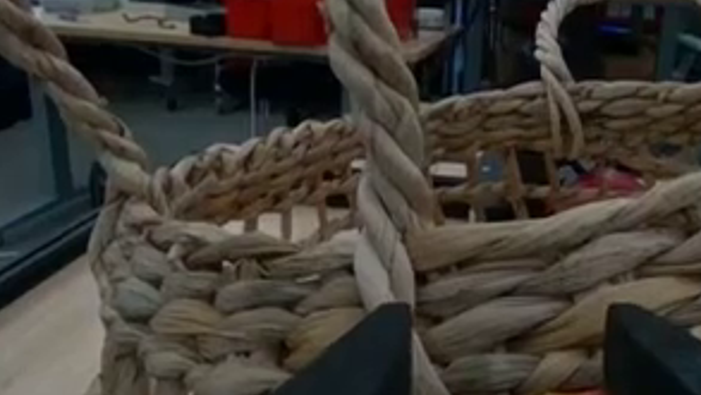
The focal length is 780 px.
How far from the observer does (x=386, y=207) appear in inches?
5.20

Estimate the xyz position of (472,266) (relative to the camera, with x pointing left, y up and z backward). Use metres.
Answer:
(-0.021, -0.012, -0.129)

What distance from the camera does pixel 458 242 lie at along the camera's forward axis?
12.9cm

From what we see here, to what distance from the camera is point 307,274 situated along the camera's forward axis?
14.6 cm

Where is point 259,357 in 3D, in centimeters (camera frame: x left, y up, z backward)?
(1.6, -3.0, -14.6)

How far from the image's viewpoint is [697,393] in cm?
7.3

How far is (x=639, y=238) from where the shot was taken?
0.407 ft

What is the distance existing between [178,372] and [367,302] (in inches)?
1.73

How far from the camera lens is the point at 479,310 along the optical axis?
125 millimetres

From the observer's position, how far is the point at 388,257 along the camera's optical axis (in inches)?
5.08

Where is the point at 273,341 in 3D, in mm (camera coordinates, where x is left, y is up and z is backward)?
(14, -27, -146)

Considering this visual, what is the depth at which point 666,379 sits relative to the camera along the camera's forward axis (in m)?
0.079

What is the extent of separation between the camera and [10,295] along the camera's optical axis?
56.6 cm
